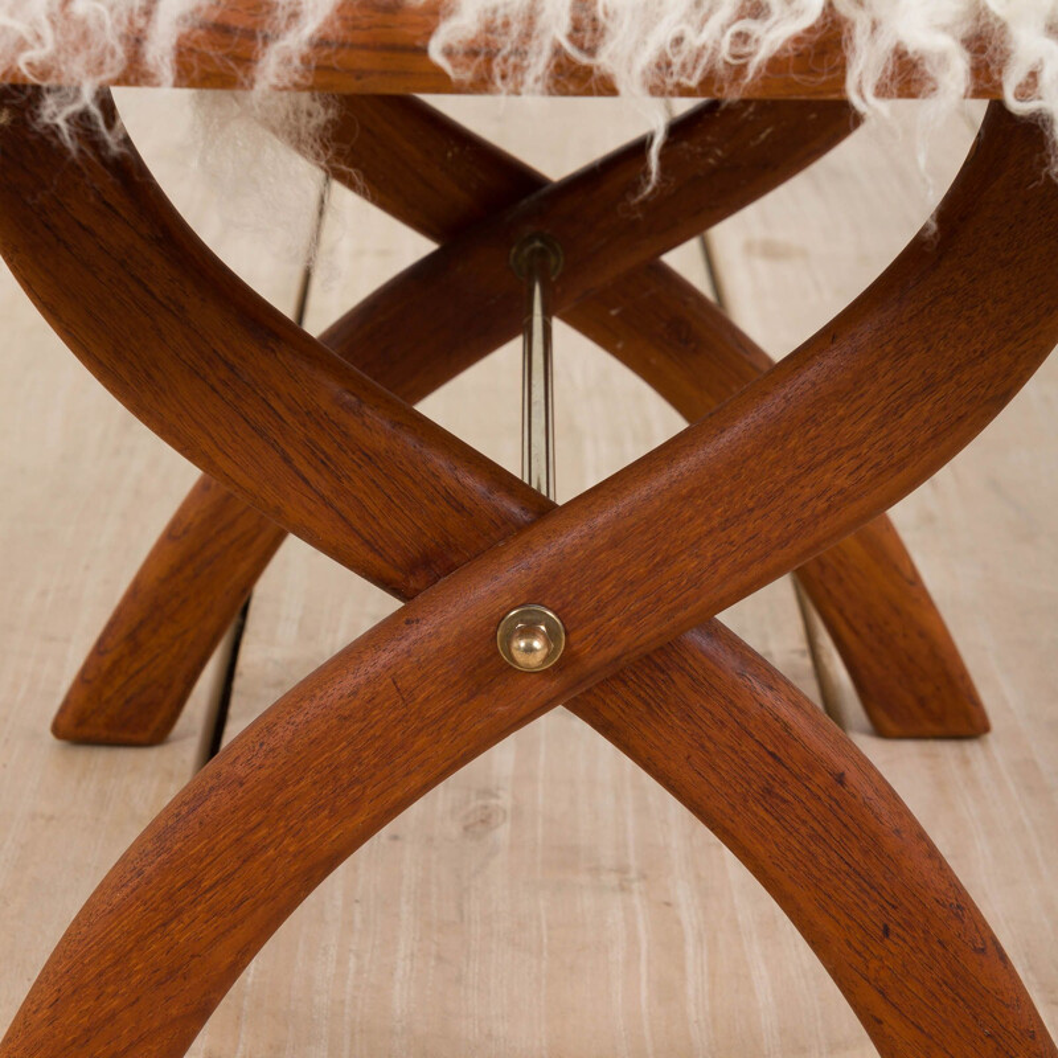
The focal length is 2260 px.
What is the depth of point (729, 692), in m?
0.906
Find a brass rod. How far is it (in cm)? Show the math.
Position in the image: (536, 357)
Endpoints: (536, 236), (538, 489)
Size in pixels = √((538 − 536)² + (489 − 236)²) = 253 px
True size ≈ 12.2 cm
Distance = focal length × true size / size in pixels = 2260 × 12.2 / 253 = 109.0 cm
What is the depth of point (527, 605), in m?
0.882
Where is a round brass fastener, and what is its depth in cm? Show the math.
Position in the image: (530, 638)
Endpoints: (496, 638), (565, 638)
Size in pixels = 565 − 496 = 69 px
True size ≈ 2.7 cm
Distance = focal length × true size / size in pixels = 2260 × 2.7 / 69 = 88.4 cm
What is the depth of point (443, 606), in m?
0.889
